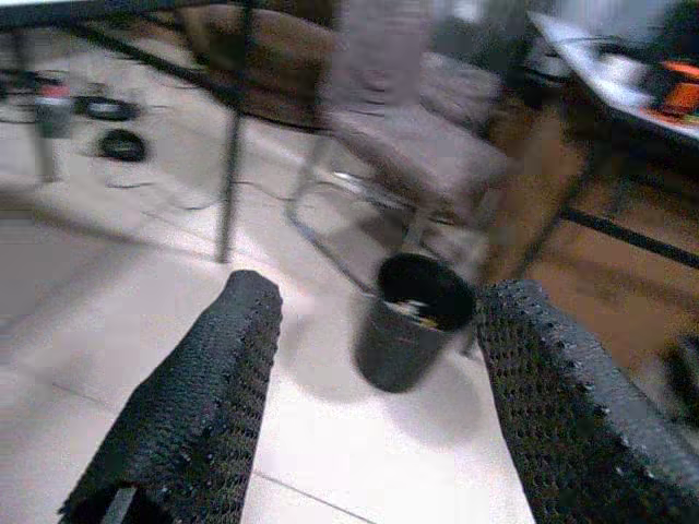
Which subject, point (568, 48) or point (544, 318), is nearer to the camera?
point (544, 318)

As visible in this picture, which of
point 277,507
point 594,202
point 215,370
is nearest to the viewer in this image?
point 215,370

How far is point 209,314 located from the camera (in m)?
0.081

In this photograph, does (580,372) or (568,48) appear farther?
(568,48)

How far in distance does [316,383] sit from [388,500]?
28.6 centimetres

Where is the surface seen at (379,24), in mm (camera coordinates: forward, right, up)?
(1192, 82, 628)

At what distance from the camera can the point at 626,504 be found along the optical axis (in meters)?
0.078

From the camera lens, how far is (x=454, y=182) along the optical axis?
3.486 feet

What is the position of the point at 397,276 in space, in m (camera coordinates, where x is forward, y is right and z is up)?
(1.096, 0.118, -0.048)

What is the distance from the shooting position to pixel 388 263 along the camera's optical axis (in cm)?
103.7

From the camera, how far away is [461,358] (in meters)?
1.208

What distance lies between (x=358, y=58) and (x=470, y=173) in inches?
16.82

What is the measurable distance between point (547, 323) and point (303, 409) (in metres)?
0.961

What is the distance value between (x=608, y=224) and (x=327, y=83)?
761mm

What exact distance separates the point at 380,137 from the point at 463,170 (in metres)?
0.226

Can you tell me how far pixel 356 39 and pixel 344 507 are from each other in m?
1.086

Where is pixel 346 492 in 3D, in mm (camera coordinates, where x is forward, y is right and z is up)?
(872, -5, -465)

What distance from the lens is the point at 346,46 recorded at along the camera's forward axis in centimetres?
112.2

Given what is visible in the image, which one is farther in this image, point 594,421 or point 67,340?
point 67,340

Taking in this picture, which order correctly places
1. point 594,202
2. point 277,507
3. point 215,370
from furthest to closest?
point 594,202 > point 277,507 > point 215,370

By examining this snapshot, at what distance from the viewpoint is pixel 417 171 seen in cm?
105.5

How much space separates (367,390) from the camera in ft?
3.433

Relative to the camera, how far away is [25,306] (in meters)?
0.975
